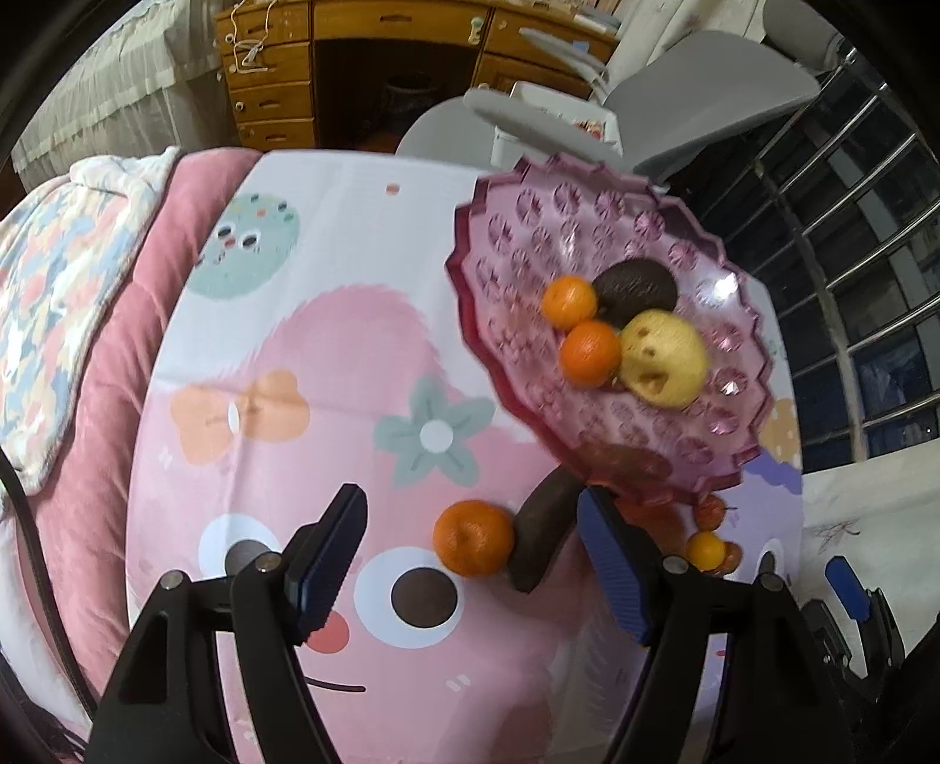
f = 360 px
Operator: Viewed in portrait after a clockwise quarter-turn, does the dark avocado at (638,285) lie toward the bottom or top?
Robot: bottom
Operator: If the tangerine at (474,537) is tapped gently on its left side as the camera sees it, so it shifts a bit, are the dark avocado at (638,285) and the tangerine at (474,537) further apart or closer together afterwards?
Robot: closer together
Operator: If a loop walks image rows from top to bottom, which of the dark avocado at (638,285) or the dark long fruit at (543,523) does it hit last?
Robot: the dark long fruit
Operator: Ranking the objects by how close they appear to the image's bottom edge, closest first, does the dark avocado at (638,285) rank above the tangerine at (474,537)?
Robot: no
